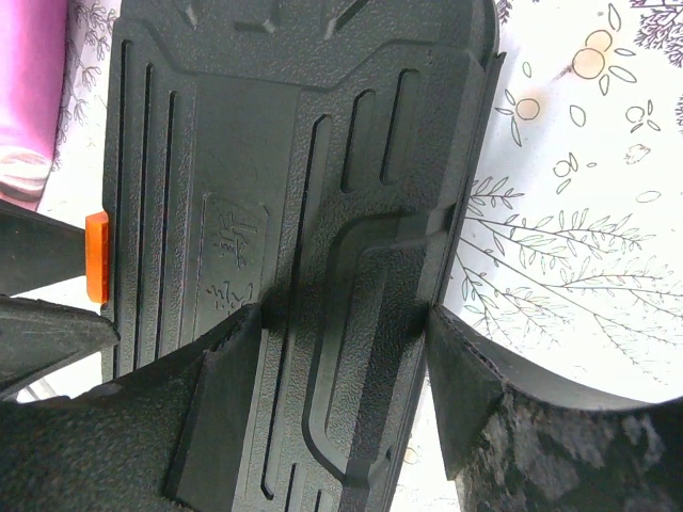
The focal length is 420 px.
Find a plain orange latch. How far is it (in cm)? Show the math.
Location: (96, 223)
Endpoints: (97, 213), (97, 302)
Apparent size = 302 - 213 = 89 px
Real size ≈ 3.9 cm
Distance = focal length * real size / apparent size = 420 * 3.9 / 89 = 18.4 cm
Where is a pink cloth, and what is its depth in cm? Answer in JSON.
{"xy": [32, 24], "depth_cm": 22.3}
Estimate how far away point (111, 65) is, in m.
0.155
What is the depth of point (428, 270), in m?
0.126
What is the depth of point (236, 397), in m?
0.109
